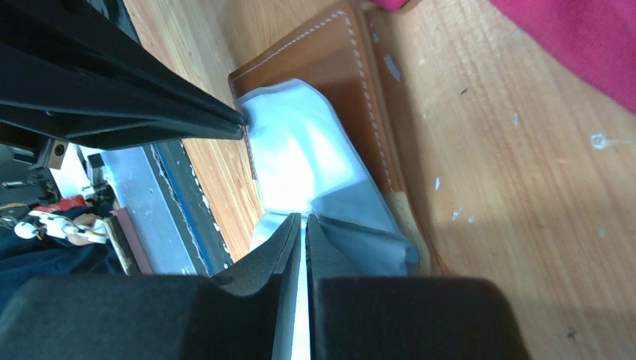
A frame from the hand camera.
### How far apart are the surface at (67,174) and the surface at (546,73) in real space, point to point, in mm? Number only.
1066

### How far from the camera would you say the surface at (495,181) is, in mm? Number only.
86

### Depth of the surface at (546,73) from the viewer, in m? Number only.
0.070

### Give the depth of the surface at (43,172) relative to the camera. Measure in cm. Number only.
84.6

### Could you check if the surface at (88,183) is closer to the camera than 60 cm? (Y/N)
N

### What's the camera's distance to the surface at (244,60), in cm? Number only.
15.8

